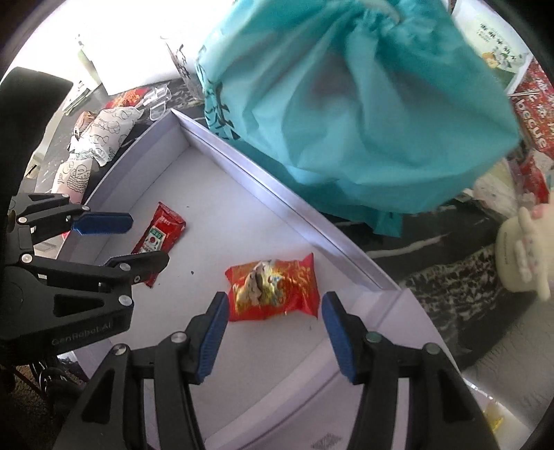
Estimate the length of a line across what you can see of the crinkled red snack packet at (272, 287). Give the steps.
Actual size ≈ 4.0 cm
Endpoints: (270, 260), (275, 316)
Apparent size = √((275 - 270)² + (316 - 260)²) = 56 px
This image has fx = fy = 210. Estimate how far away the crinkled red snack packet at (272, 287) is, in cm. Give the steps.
Depth = focal length · actual size / apparent size = 210 · 4.0 / 56 = 15.0 cm
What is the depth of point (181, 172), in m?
0.179
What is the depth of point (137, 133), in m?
0.195
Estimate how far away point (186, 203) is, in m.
0.171
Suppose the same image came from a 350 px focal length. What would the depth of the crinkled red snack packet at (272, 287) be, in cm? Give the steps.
Depth = focal length · actual size / apparent size = 350 · 4.0 / 56 = 25.0 cm
